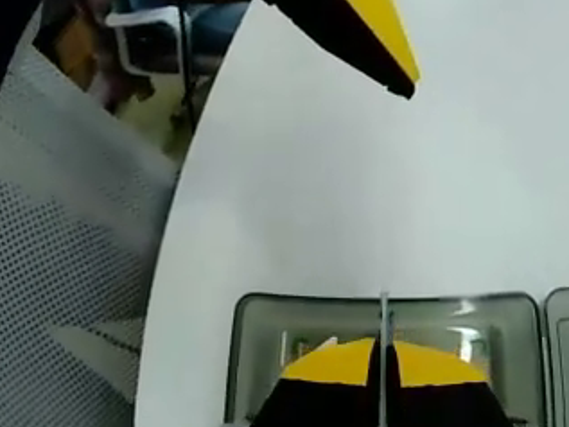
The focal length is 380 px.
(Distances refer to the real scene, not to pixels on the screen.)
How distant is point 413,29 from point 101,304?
0.965ft

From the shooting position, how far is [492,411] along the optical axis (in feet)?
0.210

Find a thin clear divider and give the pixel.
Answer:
(383, 316)

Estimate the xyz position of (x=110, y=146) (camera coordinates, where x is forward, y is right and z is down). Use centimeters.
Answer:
(21.9, -11.1, -3.8)

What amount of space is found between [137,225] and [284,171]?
10.1cm

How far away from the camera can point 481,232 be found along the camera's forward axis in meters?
0.174

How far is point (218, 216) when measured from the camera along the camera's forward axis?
0.224 m

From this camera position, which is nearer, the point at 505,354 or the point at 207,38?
the point at 505,354

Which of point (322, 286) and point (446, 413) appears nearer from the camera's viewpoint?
point (446, 413)

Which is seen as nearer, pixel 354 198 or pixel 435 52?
pixel 354 198

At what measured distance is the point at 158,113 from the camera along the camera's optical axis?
1.395 metres

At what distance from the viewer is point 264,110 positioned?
256 millimetres

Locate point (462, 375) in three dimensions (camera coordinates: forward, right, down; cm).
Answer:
(8.2, 4.2, 4.2)

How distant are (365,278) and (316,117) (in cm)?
11.2

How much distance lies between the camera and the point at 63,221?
7.73 inches

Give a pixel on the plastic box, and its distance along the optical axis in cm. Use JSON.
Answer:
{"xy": [246, 347], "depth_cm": 14.2}

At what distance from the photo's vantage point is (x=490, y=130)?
199mm

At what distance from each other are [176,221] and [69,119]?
0.092 meters

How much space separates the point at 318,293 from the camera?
0.608 ft
